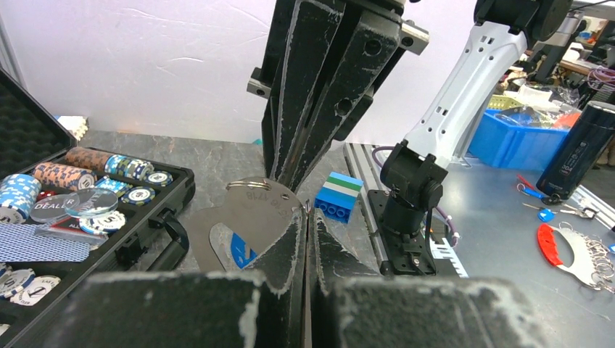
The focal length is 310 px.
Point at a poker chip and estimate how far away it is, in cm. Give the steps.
Location: (139, 196)
Edge pixels: (123, 196), (154, 196)
Apparent span = 154 - 123 = 31 px
Actual span ~ 4.1 cm
Distance from the camera = focal length * actual span / apparent span = 310 * 4.1 / 31 = 41.0 cm
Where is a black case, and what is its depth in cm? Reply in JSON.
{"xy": [37, 141], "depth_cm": 49.2}
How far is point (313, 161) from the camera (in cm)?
17.7
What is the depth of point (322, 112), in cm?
16.4
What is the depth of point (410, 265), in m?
0.463
